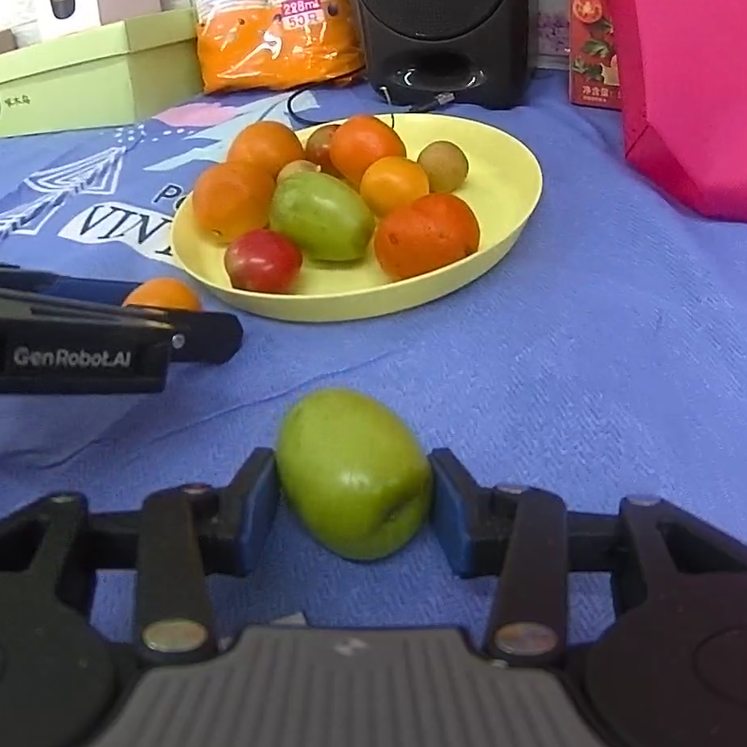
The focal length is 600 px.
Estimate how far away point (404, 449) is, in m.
0.125
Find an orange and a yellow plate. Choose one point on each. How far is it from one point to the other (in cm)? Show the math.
Orange: at (232, 192), depth ≈ 28.0 cm
Yellow plate: at (505, 181), depth ≈ 29.2 cm
Difference in the image plane ≈ 13.6 cm
Depth difference = 29.2 - 28.0 = 1.2 cm
Straight-line distance = √(difference in the image plane² + depth difference²) = √(13.6² + 1.2²) = 13.7 cm
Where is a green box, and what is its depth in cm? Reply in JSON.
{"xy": [121, 72], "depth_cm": 45.1}
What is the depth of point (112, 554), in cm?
8.6
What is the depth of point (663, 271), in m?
0.224
